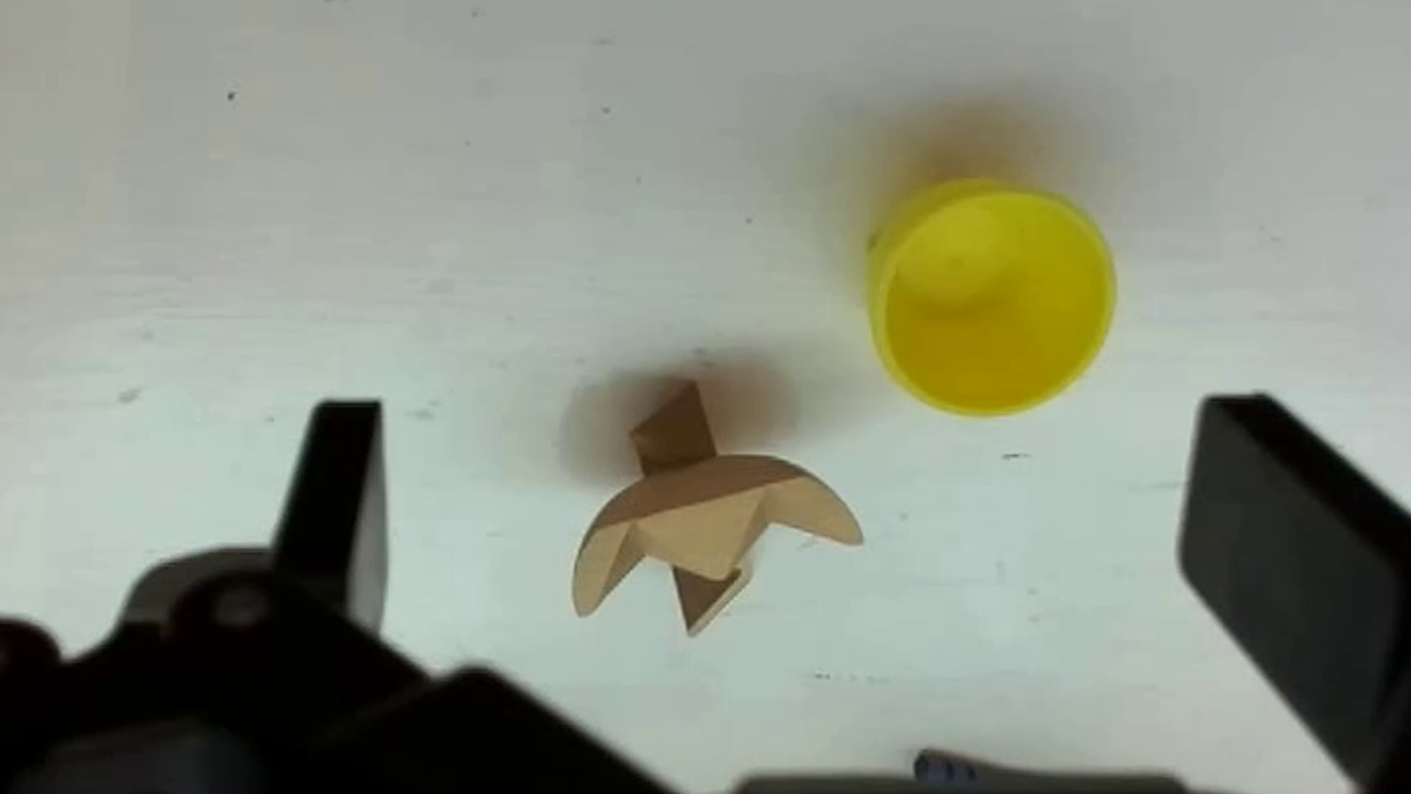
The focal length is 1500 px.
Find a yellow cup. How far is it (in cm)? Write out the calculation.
Location: (988, 258)
Endpoints: (870, 297), (1113, 297)
Apparent span = 1113 - 870 = 243 px
Physical span ~ 5.7 cm
Distance from the camera = focal length * physical span / apparent span = 1500 * 5.7 / 243 = 35.2 cm
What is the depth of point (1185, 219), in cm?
39.1
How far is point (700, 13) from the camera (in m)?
0.374
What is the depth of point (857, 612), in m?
0.429
